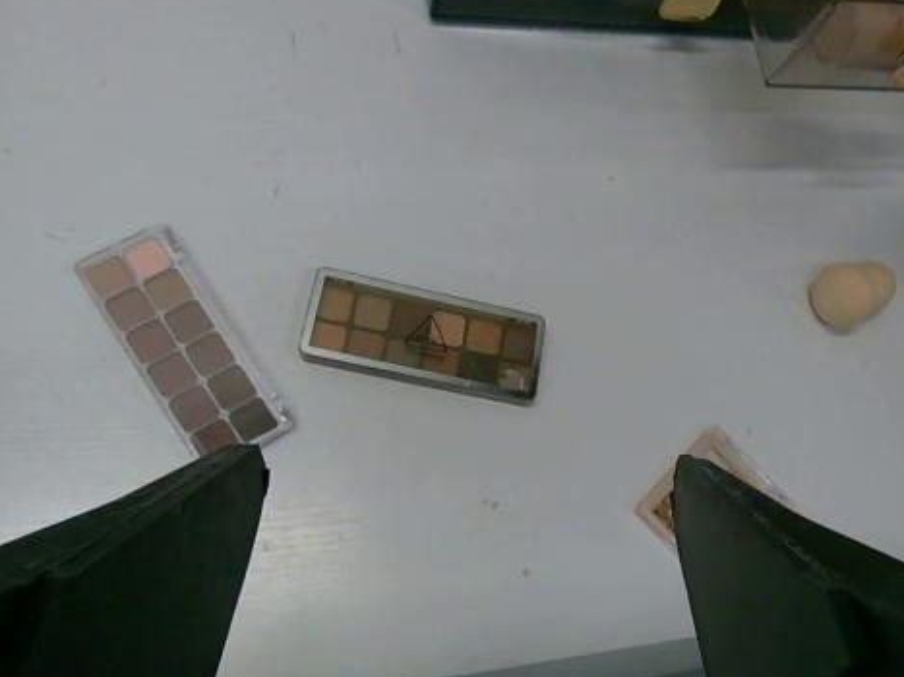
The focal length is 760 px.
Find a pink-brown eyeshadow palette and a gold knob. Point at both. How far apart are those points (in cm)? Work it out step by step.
Pink-brown eyeshadow palette: at (151, 294), depth ≈ 39.2 cm
Gold knob: at (690, 0), depth ≈ 48.5 cm
Difference in the image plane ≈ 36.3 cm
Depth difference = 48.5 - 39.2 = 9.3 cm
Distance = √(difference in the image plane² + depth difference²) = √(36.3² + 9.3²) = 37.5 cm
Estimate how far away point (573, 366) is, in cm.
43.5
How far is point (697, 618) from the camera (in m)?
0.130
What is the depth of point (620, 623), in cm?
39.7
